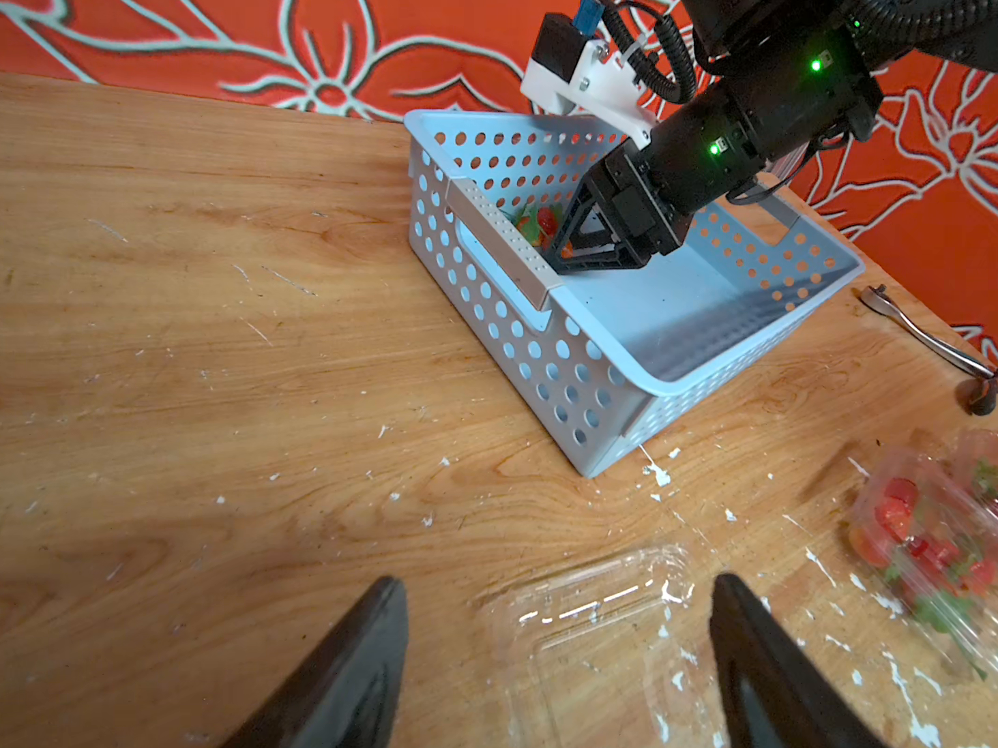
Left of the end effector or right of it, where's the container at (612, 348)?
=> right
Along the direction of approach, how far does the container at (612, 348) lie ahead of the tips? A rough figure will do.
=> 10 cm
